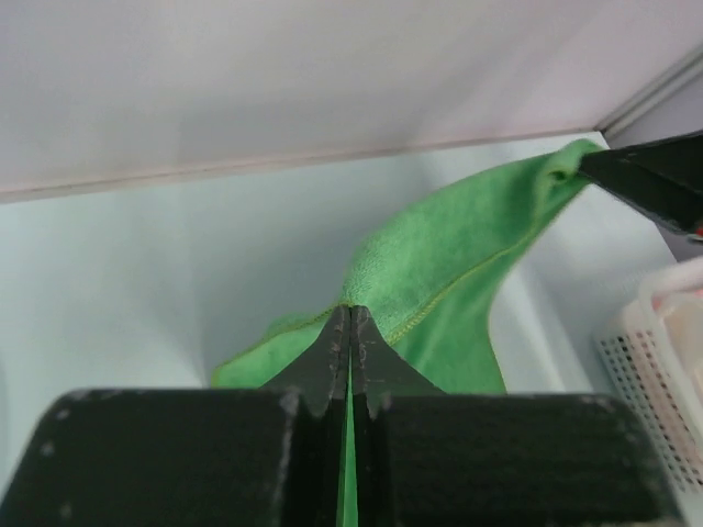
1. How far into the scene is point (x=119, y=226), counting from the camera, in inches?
14.4
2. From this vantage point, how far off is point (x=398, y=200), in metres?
0.490
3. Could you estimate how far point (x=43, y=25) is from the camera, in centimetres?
23.2
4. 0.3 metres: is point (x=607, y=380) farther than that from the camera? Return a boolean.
True
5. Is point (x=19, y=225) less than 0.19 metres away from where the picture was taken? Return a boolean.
False
